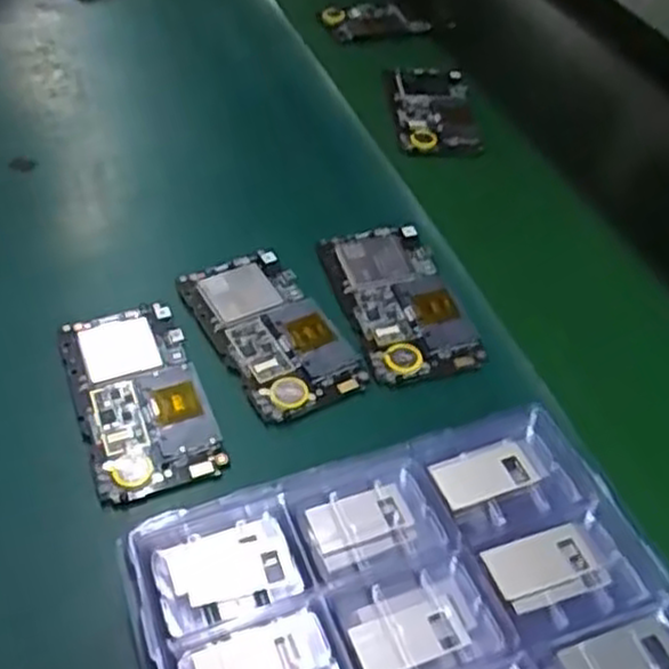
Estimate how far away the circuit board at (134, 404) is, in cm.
44.2
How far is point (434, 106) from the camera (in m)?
0.663
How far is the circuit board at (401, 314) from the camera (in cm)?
49.4
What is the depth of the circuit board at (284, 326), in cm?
47.6
